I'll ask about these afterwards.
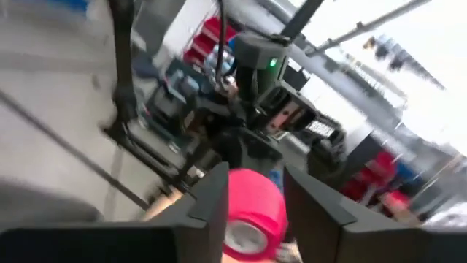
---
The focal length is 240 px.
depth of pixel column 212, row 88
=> 0.9 feet
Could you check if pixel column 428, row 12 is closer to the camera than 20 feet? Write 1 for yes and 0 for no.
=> 1
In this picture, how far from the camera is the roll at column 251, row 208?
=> 0.5 feet
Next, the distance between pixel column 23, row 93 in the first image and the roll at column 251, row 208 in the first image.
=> 8.1 feet
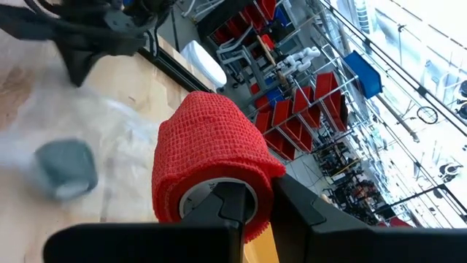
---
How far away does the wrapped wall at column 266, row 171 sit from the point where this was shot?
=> 0.3 feet
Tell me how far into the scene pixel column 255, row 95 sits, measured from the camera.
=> 11.7 feet
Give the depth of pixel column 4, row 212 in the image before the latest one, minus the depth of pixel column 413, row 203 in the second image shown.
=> -10.3 feet
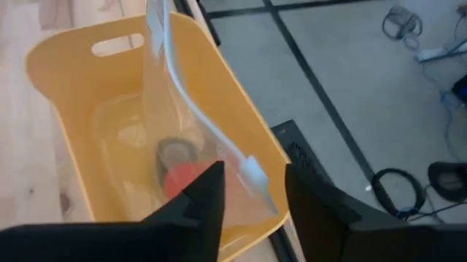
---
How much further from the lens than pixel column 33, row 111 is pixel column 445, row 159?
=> 3.9 feet
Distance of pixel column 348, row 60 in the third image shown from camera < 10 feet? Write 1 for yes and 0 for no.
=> 1
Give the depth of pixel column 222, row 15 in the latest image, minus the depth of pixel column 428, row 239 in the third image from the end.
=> 5.4 feet
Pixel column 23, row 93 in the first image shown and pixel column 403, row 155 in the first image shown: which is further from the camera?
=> pixel column 403, row 155 in the first image shown
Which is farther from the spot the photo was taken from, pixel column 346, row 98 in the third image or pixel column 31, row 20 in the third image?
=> pixel column 346, row 98 in the third image
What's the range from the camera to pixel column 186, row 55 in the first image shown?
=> 12.7 feet
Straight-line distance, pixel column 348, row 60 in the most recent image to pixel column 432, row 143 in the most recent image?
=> 2.6 feet
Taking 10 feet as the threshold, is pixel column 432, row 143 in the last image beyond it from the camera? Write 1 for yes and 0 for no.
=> 0
